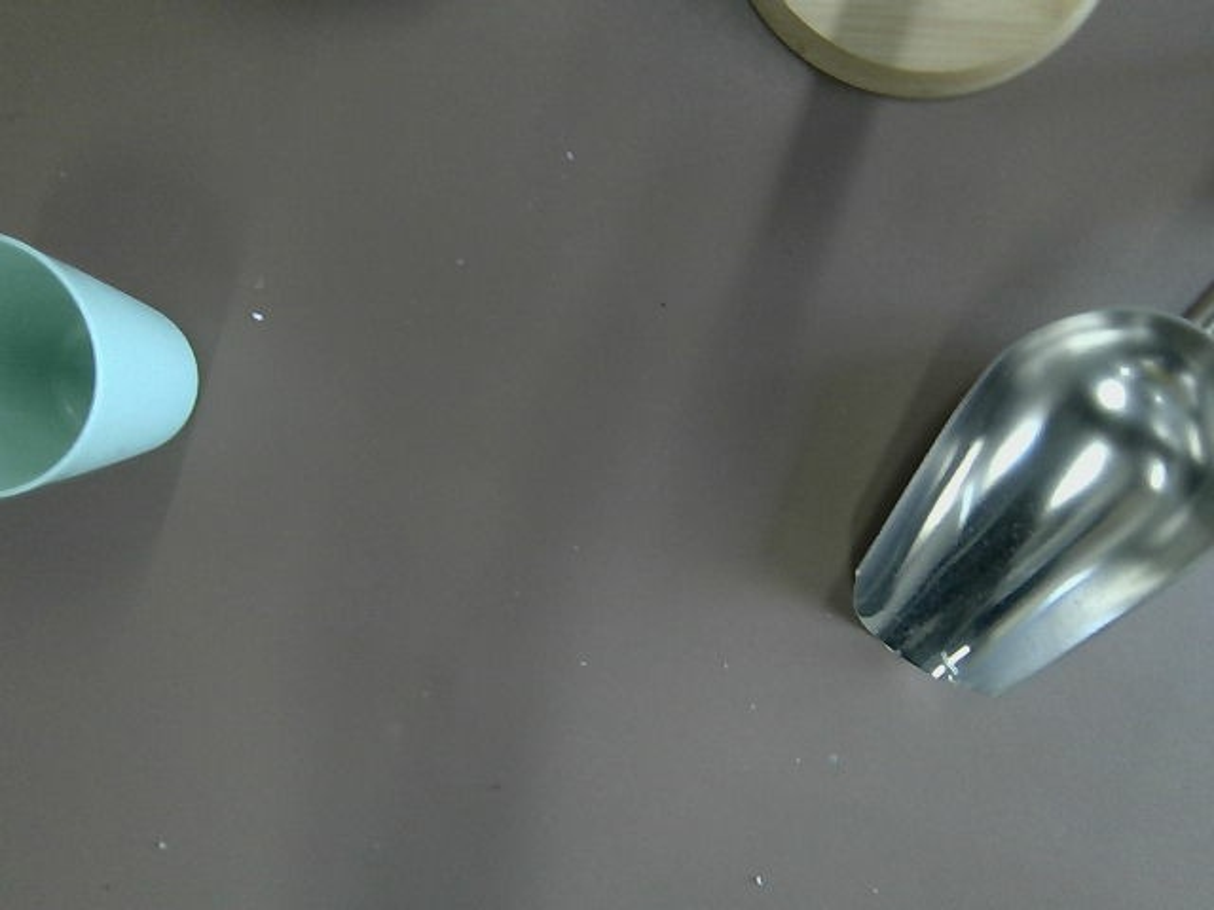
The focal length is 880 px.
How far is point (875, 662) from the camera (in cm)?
33.6
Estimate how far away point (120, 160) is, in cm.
32.9
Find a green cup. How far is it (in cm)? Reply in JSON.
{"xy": [110, 345], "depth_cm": 26.4}
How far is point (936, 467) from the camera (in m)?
0.305
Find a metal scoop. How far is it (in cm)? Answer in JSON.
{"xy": [1055, 503], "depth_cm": 30.8}
